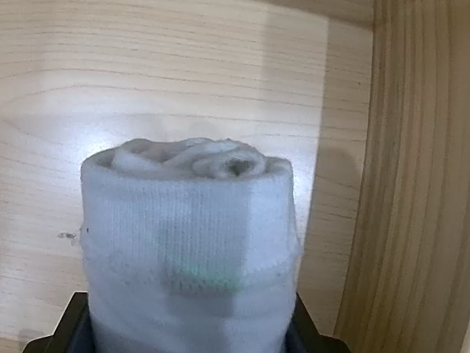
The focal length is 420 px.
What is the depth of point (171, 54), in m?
0.15
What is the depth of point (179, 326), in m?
0.10
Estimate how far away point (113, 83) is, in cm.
15.0
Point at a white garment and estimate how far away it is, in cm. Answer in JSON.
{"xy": [191, 248], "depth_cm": 9.1}
